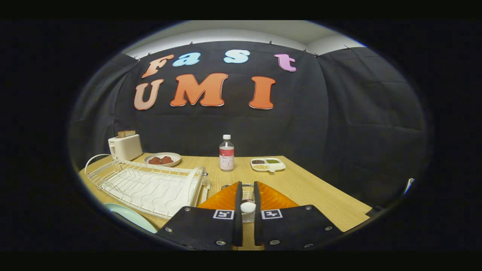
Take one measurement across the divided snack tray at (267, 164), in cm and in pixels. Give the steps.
Actual size ~ 16.5 cm
Edges: (250, 165), (285, 165)
Size in pixels = 285 - 250 = 35 px
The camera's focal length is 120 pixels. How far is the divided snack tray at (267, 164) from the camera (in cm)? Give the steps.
Distance = focal length * actual size / size in pixels = 120 * 16.5 / 35 = 56.6 cm
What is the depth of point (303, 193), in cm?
34.6
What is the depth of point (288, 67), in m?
0.724
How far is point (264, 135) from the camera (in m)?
0.754
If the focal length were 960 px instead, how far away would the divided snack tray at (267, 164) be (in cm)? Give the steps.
Distance = focal length * actual size / size in pixels = 960 * 16.5 / 35 = 452.6 cm
